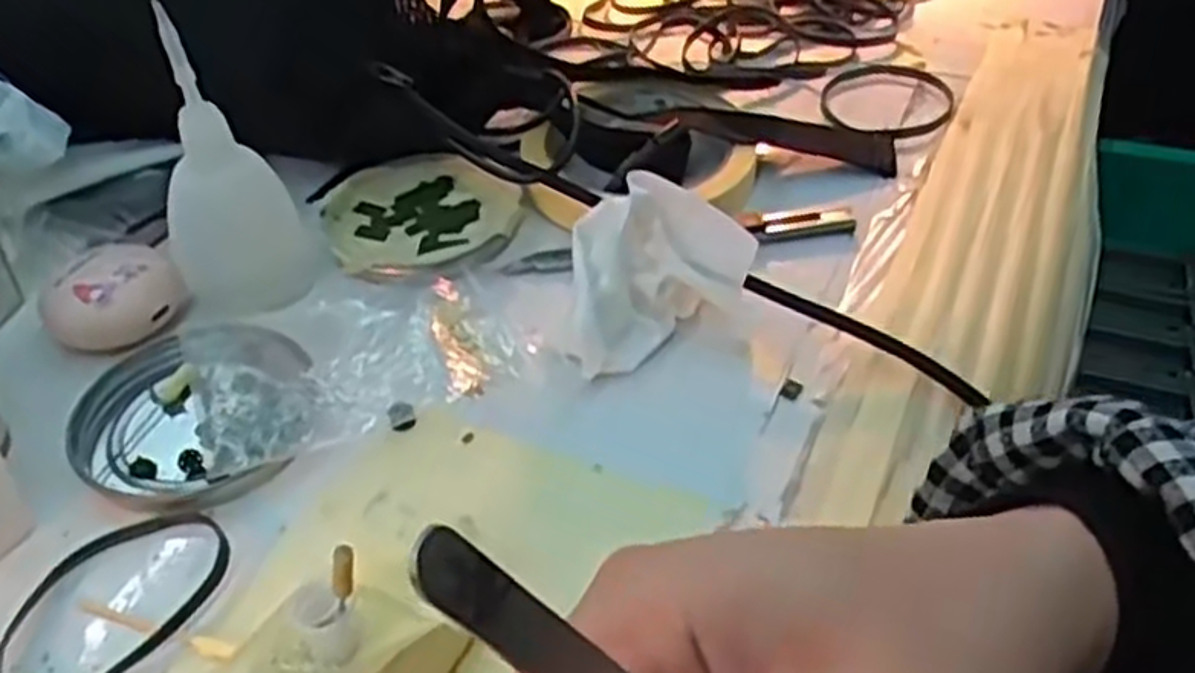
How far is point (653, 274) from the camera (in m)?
0.35
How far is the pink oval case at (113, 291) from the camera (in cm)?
38.7
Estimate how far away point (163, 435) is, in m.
0.35
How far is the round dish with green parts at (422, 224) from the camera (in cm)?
43.2
